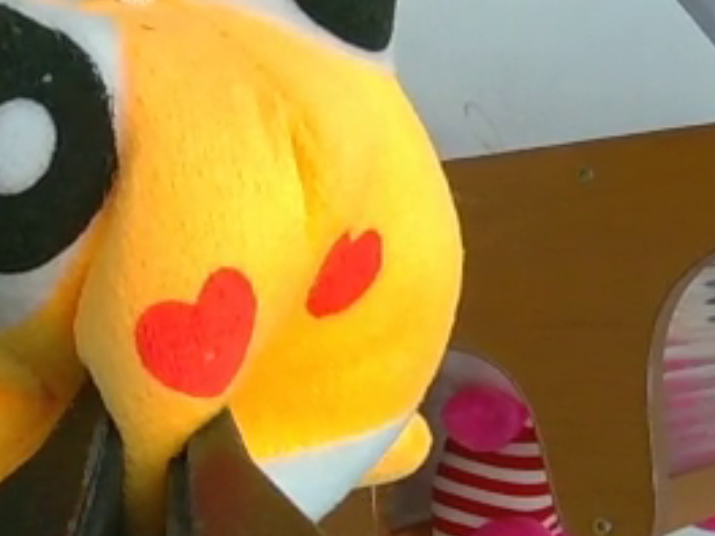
The distance between the lens and pixel x=118, y=88 is 12.6 cm.
From the lens, pixel x=474, y=251 is about 43.1 cm away.
The estimated distance from pixel x=604, y=349 to pixel x=246, y=112 is 28.5 cm.
Between pixel x=477, y=6 and pixel x=246, y=112, the one lying at greater depth is pixel x=477, y=6.
Along the camera's viewing axis, pixel x=604, y=349 is 39.4 cm out.
